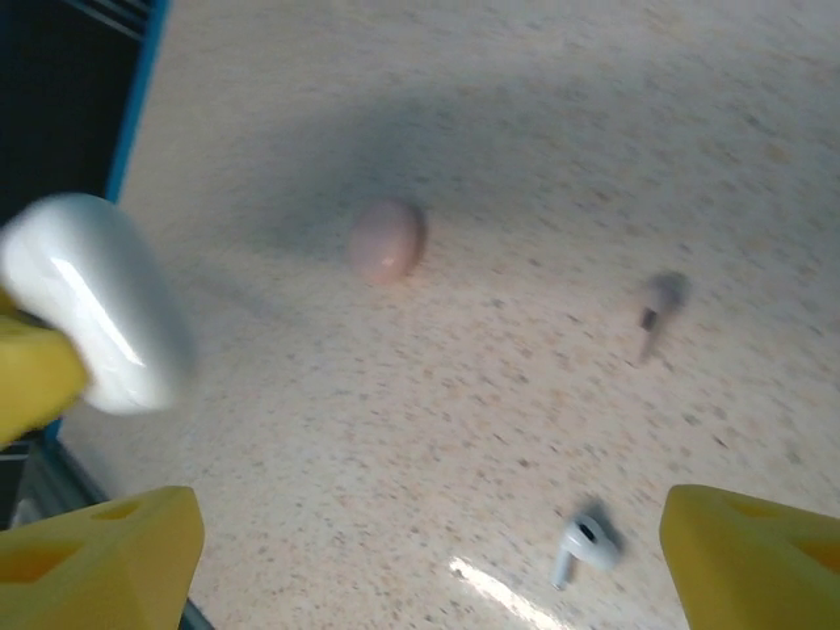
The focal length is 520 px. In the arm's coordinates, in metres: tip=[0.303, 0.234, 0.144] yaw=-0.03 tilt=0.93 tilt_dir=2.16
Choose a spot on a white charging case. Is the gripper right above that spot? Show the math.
White charging case: at (76, 265)
Going straight down, the gripper lands at: (641, 477)
Error right in the picture ≈ -0.073 m
Error up in the picture ≈ 0.053 m
Picture right, in the arm's axes = (cos(yaw), sin(yaw)) = (cos(-0.03), sin(-0.03)) = (1.000, -0.030)
Picture up, in the arm's axes = (-sin(yaw), cos(yaw)) = (0.030, 1.000)
Move = error right · picture right + error up · picture up = -0.073 · (1.000, -0.030) + 0.053 · (0.030, 1.000) = (-0.071, 0.055) m
Target = tip + move = (0.303, 0.234) + (-0.071, 0.055) = (0.232, 0.289) m
Distance to move = √((-0.071)² + 0.055²) = 0.090 m
Lined up (within 0.02 m)? 0.090 ≥ 0.02, so no
